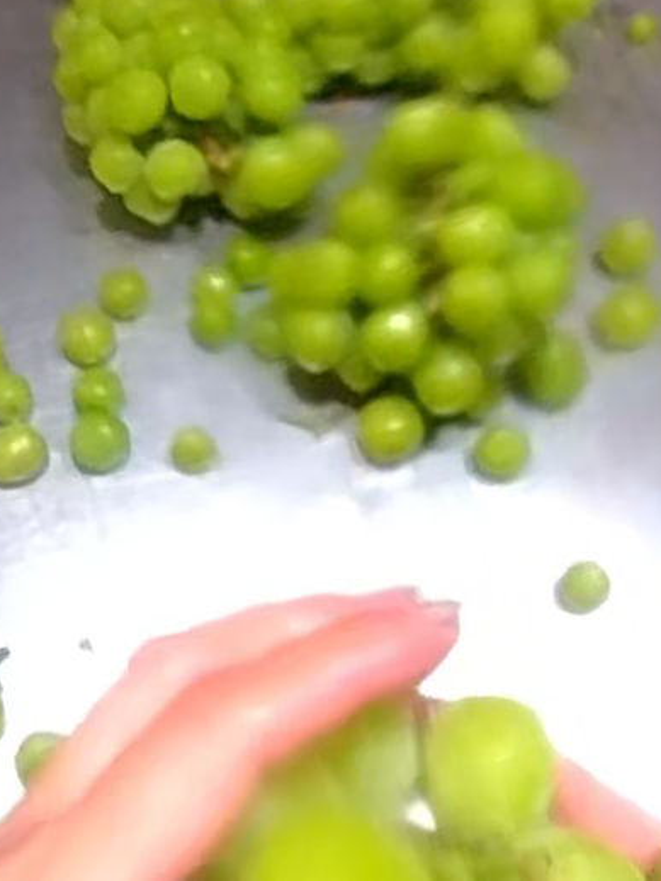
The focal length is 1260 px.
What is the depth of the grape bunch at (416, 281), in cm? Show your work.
Edges: (411, 100), (411, 457)
Real size ≈ 14.9 cm
Size in pixels = 457 - 100 = 357 px
Depth = focal length × real size / size in pixels = 1260 × 14.9 / 357 = 52.6 cm
